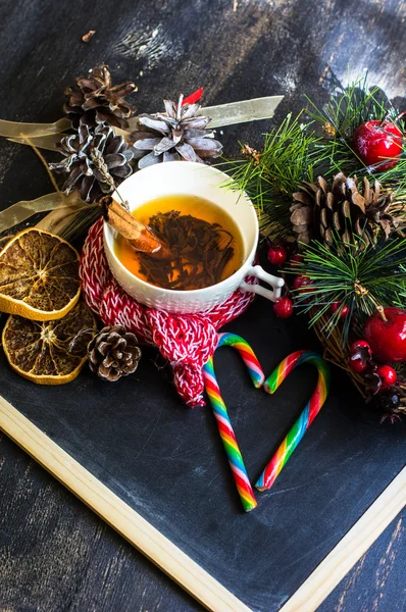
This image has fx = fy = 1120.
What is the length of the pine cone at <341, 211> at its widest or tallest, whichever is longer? 6.6 cm
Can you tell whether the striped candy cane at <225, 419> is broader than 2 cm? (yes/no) yes
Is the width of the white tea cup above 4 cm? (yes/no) yes
